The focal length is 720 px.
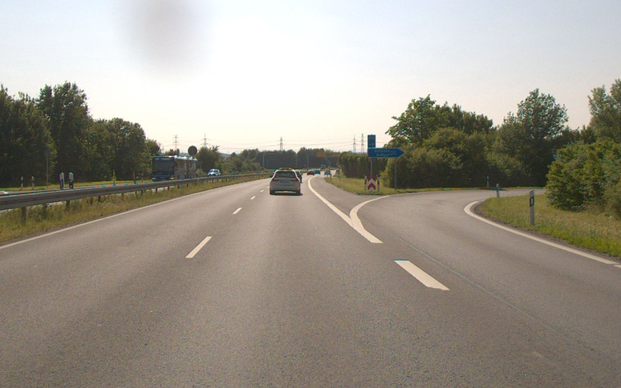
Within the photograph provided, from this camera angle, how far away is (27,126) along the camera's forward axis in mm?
76024

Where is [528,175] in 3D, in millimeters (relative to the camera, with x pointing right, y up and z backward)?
(22233, 1769, -73697)

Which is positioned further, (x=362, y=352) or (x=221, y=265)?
(x=221, y=265)

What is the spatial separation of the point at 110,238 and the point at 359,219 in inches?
353

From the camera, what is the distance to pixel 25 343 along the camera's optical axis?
6354mm

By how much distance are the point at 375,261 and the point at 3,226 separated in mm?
11430

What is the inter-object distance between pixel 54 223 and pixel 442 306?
13676mm

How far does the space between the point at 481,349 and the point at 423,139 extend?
226 ft

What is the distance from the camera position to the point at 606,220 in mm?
26191

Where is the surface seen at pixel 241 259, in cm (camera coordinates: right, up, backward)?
(-117, -106, -1220)

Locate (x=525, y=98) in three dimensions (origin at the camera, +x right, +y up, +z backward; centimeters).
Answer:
(2319, 977, -7765)

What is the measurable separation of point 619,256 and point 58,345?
11.3 meters

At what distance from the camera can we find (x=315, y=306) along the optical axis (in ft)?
26.7

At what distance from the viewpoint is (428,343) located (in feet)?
21.3

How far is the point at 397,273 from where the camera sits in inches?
428

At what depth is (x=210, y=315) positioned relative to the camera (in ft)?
24.8

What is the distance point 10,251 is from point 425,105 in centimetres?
6617

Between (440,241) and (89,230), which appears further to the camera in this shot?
(89,230)

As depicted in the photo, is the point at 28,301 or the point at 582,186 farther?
the point at 582,186

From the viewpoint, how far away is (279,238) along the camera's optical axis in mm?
16008

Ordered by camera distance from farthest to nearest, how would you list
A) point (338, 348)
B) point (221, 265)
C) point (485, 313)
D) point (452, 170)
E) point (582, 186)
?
point (452, 170) → point (582, 186) → point (221, 265) → point (485, 313) → point (338, 348)

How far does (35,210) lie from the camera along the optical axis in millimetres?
21097

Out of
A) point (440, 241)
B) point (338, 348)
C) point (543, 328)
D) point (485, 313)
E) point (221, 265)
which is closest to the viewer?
point (338, 348)
